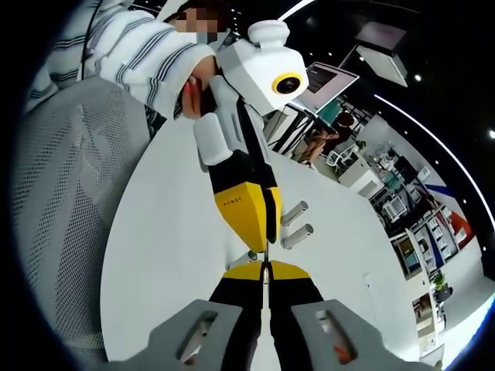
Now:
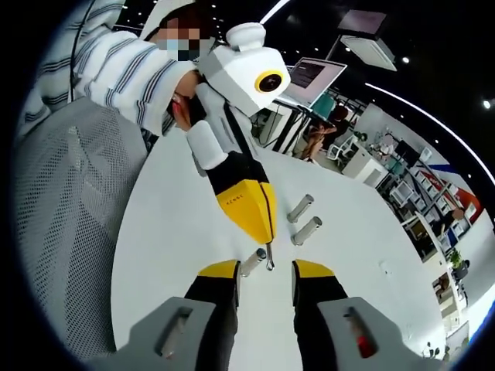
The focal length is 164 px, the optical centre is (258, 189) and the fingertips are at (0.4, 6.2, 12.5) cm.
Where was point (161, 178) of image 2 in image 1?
[161, 166]
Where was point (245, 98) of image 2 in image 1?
[260, 97]
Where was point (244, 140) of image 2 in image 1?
[257, 141]
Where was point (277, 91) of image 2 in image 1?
[293, 94]
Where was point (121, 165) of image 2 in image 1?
[122, 146]
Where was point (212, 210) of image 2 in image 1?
[208, 209]
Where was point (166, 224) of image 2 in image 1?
[162, 217]
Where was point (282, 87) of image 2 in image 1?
[299, 91]
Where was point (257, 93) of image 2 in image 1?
[273, 94]
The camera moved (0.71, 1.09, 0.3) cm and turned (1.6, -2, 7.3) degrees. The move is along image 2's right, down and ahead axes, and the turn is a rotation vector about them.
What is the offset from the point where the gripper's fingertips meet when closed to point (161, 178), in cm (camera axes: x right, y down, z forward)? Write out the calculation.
Match in image 1: (161, 166)
Lens distortion: too large to triangulate
Estimated depth: about 25.8 cm
Right of the camera: about -17.4 cm
Down from the camera: about -2.0 cm
Offset = (right, down, depth) - fingertips = (-17.4, -2.0, 25.8) - (0.4, 6.2, 12.5) = (-17.8, -8.2, 13.3) cm
Would the fingertips close on that exact spot? no
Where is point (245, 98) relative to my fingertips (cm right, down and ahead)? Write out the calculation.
Match in image 1: (260, 97)
Lens distortion: too large to triangulate
Estimated depth: about 13.5 cm
Right of the camera: about -1.2 cm
Down from the camera: about -8.4 cm
Offset = (right, down, depth) - fingertips = (-1.2, -8.4, 13.5) - (0.4, 6.2, 12.5) = (-1.6, -14.6, 1.0) cm
Would the fingertips close on that exact spot? no
